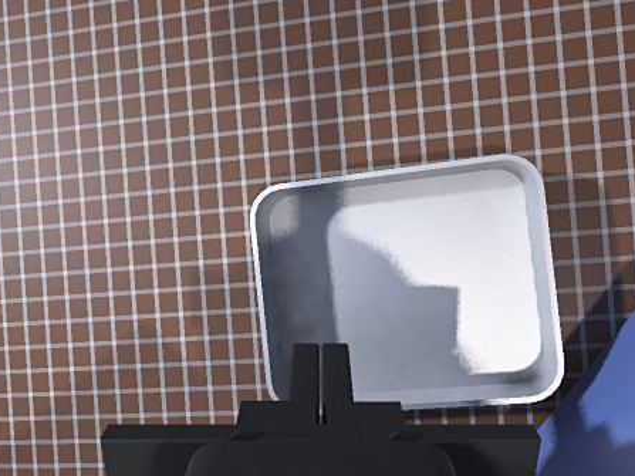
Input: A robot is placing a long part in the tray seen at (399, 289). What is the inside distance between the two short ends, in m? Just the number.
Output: 0.103
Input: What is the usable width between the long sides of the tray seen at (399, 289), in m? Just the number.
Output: 0.083
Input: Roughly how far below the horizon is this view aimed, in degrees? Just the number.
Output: 80
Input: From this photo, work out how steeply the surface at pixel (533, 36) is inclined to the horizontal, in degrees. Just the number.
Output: 0
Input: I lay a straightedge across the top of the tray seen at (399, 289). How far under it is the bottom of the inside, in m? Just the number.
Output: 0.021
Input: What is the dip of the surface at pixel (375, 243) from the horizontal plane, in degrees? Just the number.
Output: 0
